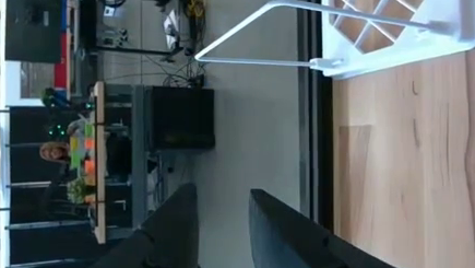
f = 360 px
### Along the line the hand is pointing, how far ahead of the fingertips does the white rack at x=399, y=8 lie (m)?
Roughly 0.197 metres ahead of the tips.

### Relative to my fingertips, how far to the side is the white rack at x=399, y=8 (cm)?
It's 15.1 centimetres right.

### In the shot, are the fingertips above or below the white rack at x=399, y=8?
The fingertips appear below the white rack at x=399, y=8 in the shot.

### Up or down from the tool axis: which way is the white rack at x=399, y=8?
You'd move up.

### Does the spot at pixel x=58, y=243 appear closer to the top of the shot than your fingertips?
No.

